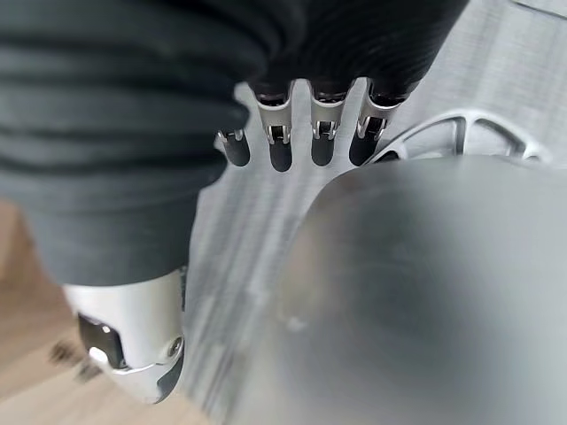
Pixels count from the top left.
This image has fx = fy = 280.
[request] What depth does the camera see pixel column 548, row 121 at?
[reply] 20.1 inches
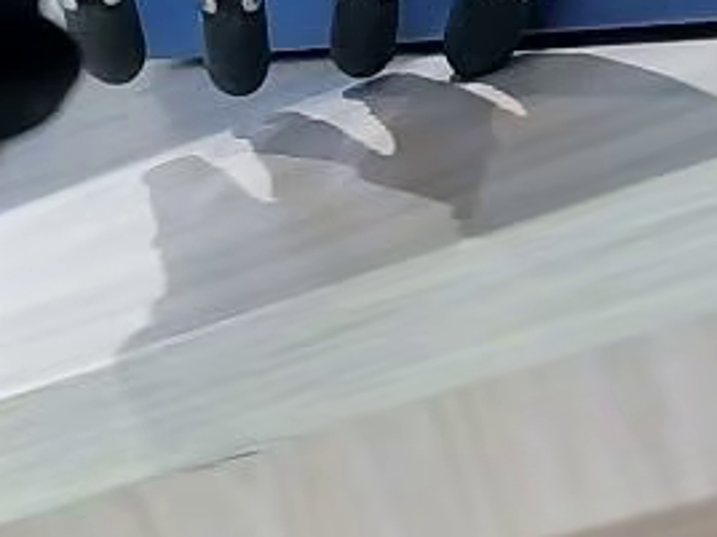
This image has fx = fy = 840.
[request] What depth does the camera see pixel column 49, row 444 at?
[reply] 5.3 inches
